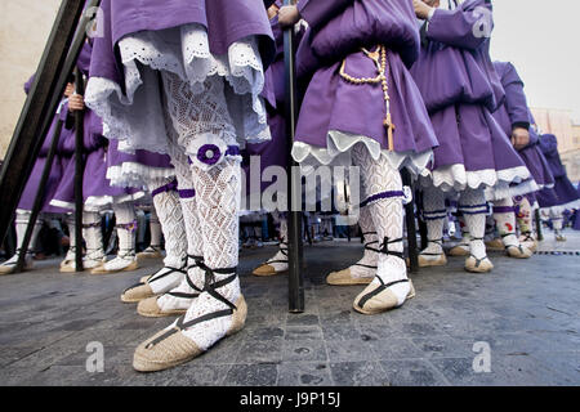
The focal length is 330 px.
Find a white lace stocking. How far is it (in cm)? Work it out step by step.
Pixel: (217, 246)
Opposite edges: (208, 348), (224, 160)
Apparent span = sqrt((224 - 208)**2 + (348 - 160)**2) = 189 px
True span ~ 46.1 cm
Depth = focal length * true span / apparent span = 330 * 46.1 / 189 = 80.5 cm
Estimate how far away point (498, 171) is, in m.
1.44
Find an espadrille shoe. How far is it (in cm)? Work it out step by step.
Pixel: (179, 343)
Opposite edges: (133, 366), (246, 309)
Apparent span = sqrt((246 - 133)**2 + (366 - 309)**2) = 127 px
True span ~ 25.5 cm
Depth = focal length * true span / apparent span = 330 * 25.5 / 127 = 66.3 cm
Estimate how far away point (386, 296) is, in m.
0.92
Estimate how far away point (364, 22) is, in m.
1.00
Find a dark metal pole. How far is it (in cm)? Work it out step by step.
Pixel: (77, 171)
Opposite edges: (77, 68), (77, 269)
Apparent span = 269 - 68 = 201 px
True span ~ 132.9 cm
Depth = focal length * true span / apparent span = 330 * 132.9 / 201 = 218.2 cm
